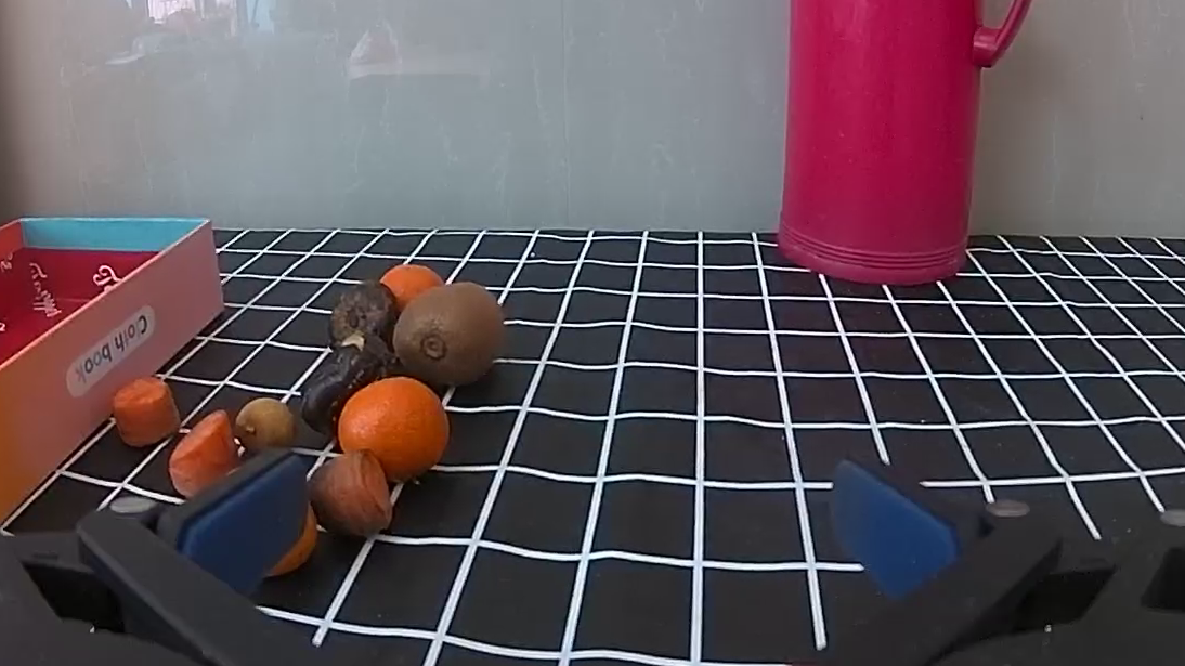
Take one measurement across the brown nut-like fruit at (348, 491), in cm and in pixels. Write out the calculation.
Actual size ~ 3.1 cm
Endpoints: (335, 455), (366, 538)
Size in the image = sqrt((366 - 335)**2 + (538 - 455)**2) = 89 px
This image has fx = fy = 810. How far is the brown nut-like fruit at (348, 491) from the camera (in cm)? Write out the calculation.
Depth = focal length * actual size / size in the image = 810 * 3.1 / 89 = 28.2 cm
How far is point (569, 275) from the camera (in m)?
0.50
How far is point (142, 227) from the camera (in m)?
0.44
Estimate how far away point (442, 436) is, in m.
0.30
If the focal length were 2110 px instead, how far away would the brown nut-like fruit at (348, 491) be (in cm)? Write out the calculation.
Depth = focal length * actual size / size in the image = 2110 * 3.1 / 89 = 73.5 cm
